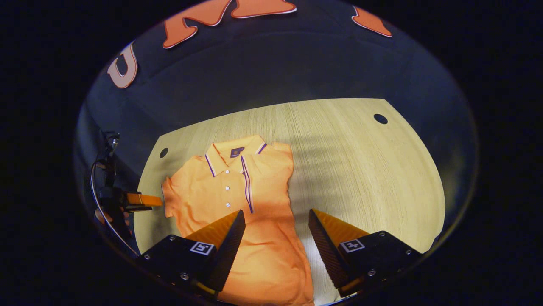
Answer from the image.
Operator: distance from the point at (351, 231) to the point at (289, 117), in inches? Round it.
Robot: Close to 15 inches.
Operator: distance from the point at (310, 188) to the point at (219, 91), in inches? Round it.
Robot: Close to 16 inches.
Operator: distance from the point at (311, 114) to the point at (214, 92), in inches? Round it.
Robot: Close to 13 inches.
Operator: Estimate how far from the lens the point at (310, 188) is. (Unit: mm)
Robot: I'd say 256 millimeters.
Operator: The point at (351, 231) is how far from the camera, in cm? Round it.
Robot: Close to 8 centimeters.
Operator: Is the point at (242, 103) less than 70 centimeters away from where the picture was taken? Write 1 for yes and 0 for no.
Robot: 1
